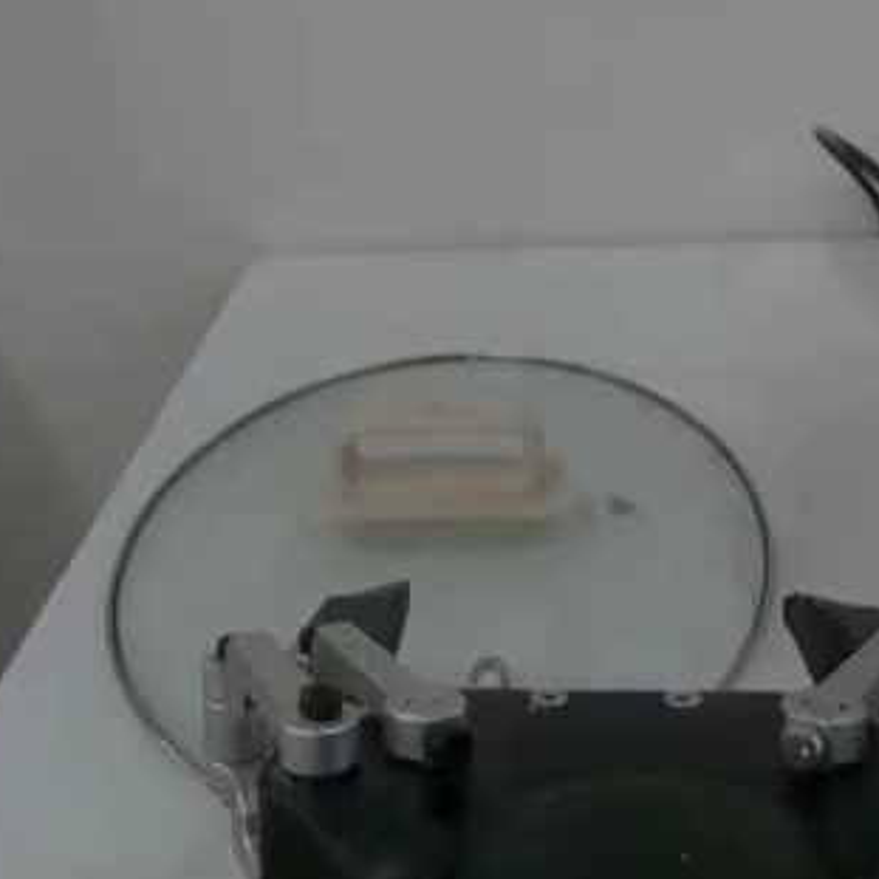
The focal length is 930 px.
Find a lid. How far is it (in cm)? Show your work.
Pixel: (504, 481)
Edge pixels: (117, 577), (757, 500)
Size in the image = √((757 - 117)² + (577 - 500)²) = 645 px
Physical size ≈ 27.8 cm
Distance from the camera = focal length × physical size / size in the image = 930 × 27.8 / 645 = 40.1 cm
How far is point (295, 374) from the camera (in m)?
0.514
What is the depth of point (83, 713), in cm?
33.9
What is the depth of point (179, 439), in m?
0.466
